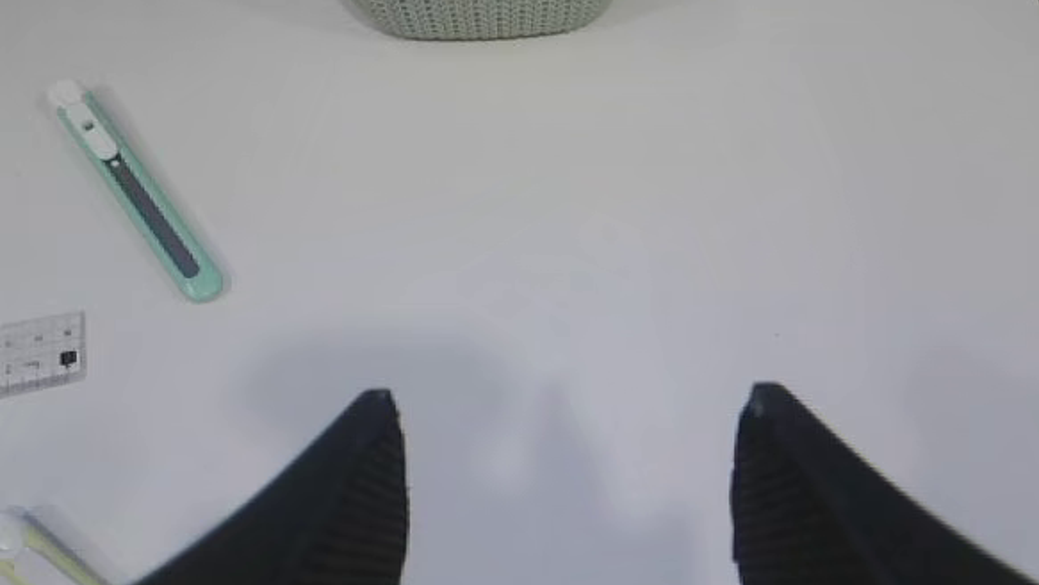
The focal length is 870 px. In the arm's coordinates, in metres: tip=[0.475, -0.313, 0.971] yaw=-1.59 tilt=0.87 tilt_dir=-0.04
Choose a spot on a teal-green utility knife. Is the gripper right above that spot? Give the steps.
Teal-green utility knife: at (180, 252)
Where the gripper would land: (546, 553)
Gap right in the picture ≈ -0.142 m
Gap up in the picture ≈ 0.113 m
Picture right, in the arm's axes = (cos(yaw), sin(yaw)) = (cos(-1.59), sin(-1.59)) = (-0.019, -1.000)
Picture up, in the arm's axes = (-sin(yaw), cos(yaw)) = (1.000, -0.019)
Move = gap right × picture right + gap up × picture up = -0.142 × (-0.019, -1.000) + 0.113 × (1.000, -0.019) = (0.116, 0.140) m
Target = tip + move = (0.475, -0.313) + (0.116, 0.140) = (0.591, -0.173) m
Distance to move = √(0.116² + 0.140²) = 0.182 m
Lined up (within 0.02 m)? 0.182 ≥ 0.02, so no
